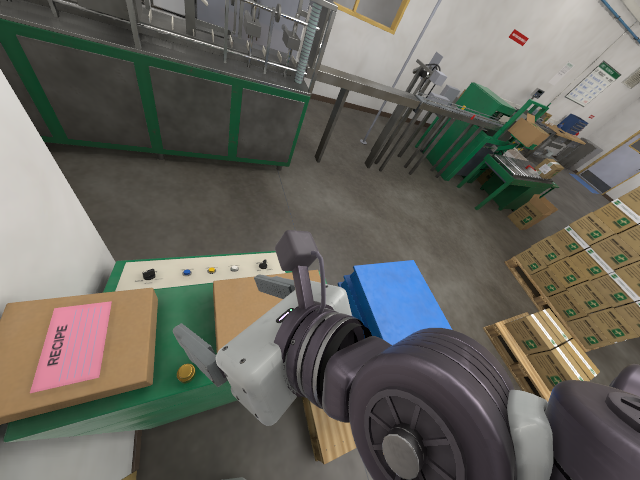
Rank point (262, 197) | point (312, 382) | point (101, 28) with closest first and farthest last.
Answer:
1. point (312, 382)
2. point (101, 28)
3. point (262, 197)

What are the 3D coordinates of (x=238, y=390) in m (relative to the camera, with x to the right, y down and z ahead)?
(-0.056, 0.104, 0.163)

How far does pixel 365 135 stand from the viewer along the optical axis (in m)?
3.994

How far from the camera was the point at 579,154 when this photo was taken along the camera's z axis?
24.526ft

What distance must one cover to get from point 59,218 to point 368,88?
2.588 m

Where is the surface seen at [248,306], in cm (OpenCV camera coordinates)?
(-15.7, 14.6, 51.8)

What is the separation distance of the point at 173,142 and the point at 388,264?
2.023 m

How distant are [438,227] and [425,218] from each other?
204mm

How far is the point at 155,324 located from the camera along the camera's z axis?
480mm

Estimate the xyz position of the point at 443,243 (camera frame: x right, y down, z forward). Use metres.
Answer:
(1.540, 0.044, 2.941)

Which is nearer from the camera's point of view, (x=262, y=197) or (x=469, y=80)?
(x=262, y=197)

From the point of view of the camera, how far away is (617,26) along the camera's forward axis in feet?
15.344

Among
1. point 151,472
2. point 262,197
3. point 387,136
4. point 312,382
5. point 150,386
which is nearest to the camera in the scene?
point 312,382

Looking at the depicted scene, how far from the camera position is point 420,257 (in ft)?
8.630

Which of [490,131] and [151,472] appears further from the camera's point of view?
[490,131]

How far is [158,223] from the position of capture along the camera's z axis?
1.798 meters

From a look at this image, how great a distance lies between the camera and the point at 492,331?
7.387 feet

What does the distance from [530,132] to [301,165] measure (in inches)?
124.20

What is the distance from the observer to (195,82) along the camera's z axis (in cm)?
170.9

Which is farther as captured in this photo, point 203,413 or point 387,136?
point 387,136

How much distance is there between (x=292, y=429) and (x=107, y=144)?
2.463 m

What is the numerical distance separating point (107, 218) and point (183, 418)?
1428mm

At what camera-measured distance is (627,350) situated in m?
2.967
